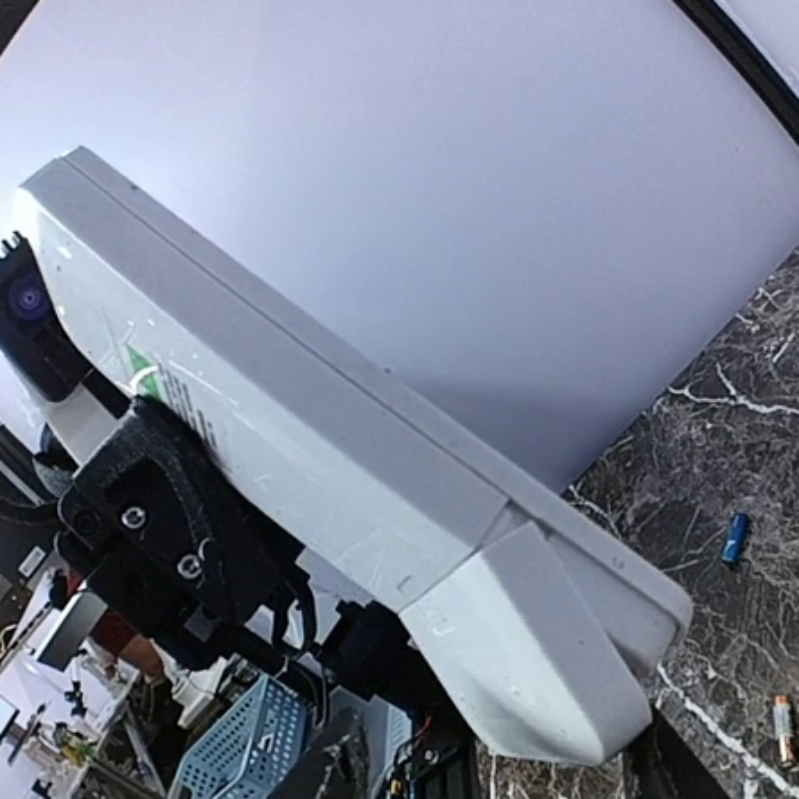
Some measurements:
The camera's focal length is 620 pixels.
Would the blue battery remain out ahead of the end effector after it moves 20 in forward? True or false?

False

What's the horizontal offset of the blue battery from the tool tip in this view in inches?

right: 7.2

